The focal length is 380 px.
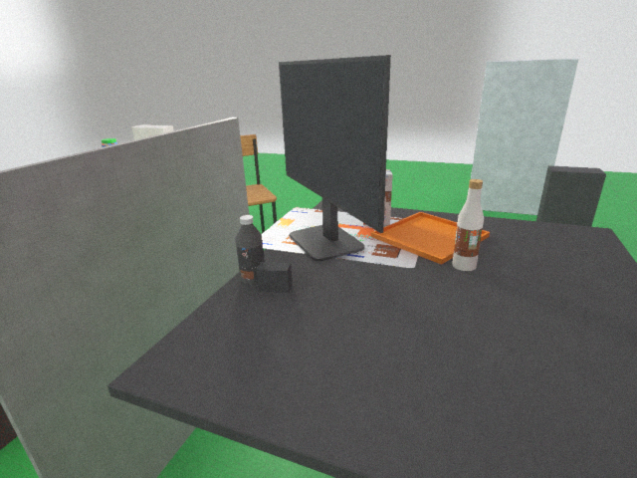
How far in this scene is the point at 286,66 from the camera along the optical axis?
115.5cm

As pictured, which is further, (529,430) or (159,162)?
(159,162)

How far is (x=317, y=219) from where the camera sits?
4.409 ft

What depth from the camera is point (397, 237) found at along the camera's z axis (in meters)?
1.177

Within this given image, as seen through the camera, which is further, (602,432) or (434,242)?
(434,242)

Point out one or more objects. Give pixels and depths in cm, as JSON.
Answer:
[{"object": "tray", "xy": [423, 236], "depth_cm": 117.8}, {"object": "bottle", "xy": [469, 229], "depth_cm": 93.9}, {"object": "monitor", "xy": [337, 143], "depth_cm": 96.1}]

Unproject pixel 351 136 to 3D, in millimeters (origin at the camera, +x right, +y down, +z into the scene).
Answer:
(78, -239, 893)

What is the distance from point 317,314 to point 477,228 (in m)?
0.449

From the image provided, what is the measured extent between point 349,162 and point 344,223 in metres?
0.398

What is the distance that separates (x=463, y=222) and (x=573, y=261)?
0.343 m

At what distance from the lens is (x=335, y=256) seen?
1.071 meters

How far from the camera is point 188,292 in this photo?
1388 mm

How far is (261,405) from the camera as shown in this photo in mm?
614

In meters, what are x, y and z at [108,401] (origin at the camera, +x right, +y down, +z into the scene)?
(-0.613, 0.476, 1.115)

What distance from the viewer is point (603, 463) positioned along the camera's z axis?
509 mm

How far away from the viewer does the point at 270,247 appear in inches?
45.21

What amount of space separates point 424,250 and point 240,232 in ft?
1.716

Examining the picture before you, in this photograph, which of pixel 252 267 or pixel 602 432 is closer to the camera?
pixel 602 432
